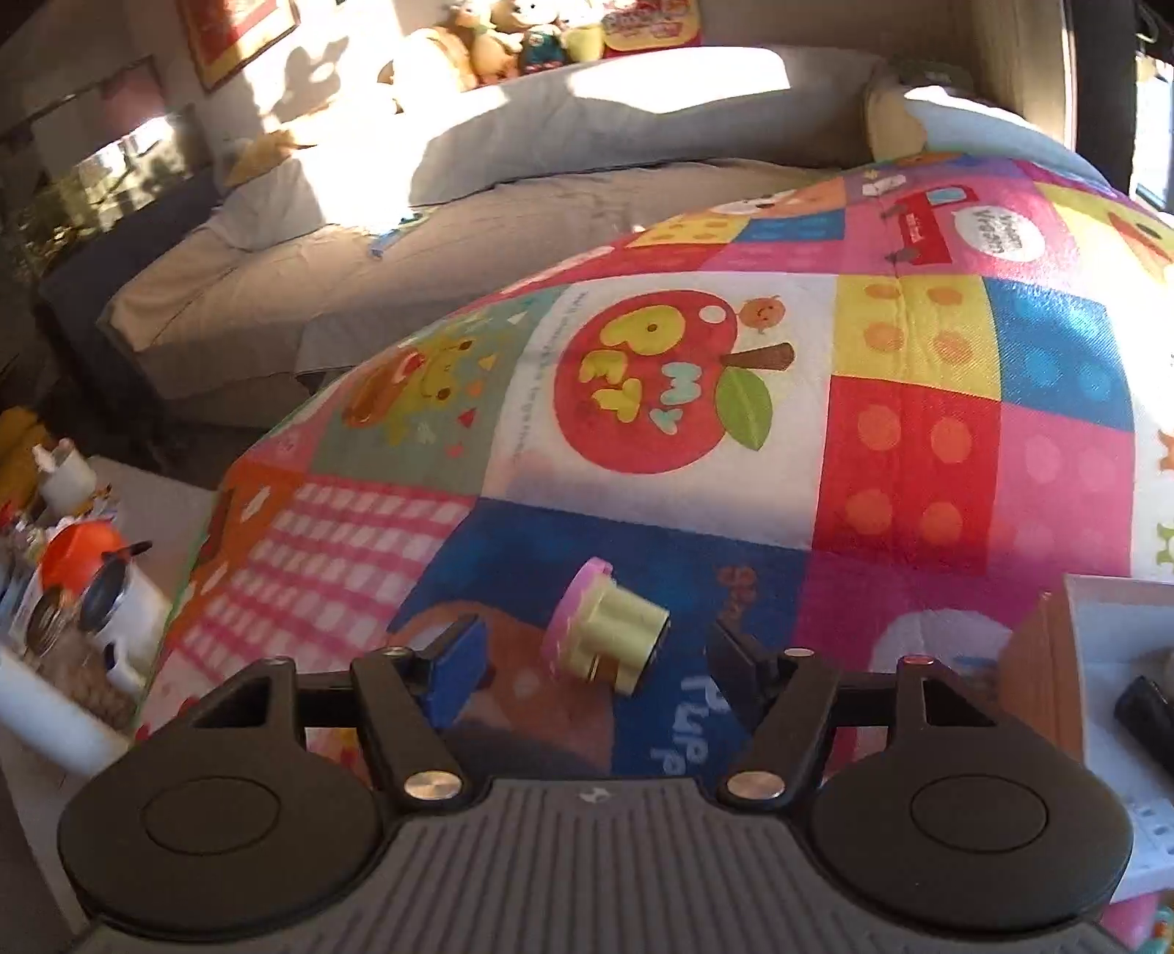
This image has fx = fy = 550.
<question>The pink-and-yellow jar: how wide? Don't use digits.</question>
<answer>Four centimetres</answer>
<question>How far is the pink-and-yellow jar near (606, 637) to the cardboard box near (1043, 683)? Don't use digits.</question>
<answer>Seventeen centimetres</answer>
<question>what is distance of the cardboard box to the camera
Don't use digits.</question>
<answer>Fourteen centimetres</answer>
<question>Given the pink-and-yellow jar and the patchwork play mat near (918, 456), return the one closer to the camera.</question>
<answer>The pink-and-yellow jar</answer>
